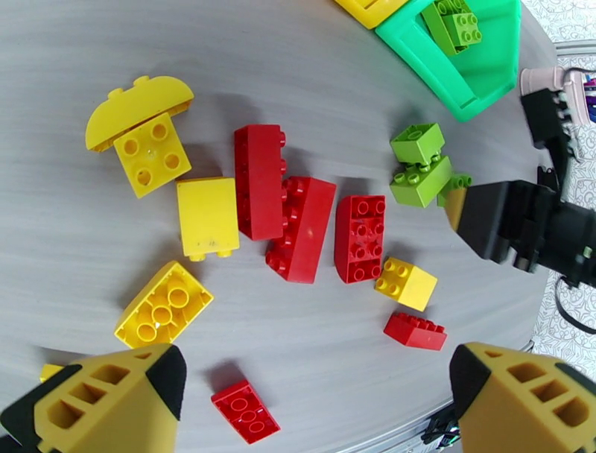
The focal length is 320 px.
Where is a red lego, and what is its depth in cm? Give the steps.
Position in the image: (293, 255)
Edge pixels: (287, 280), (311, 178)
Size in the image = √((311 − 287)² + (280 − 178)²) = 105 px
True size ≈ 6.3 cm
Distance from the camera = focal length × true size / size in the image = 320 × 6.3 / 105 = 19.2 cm
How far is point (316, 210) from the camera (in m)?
0.189
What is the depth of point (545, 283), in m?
0.533
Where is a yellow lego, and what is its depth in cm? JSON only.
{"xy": [172, 299], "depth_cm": 16.6}
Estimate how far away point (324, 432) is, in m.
0.267
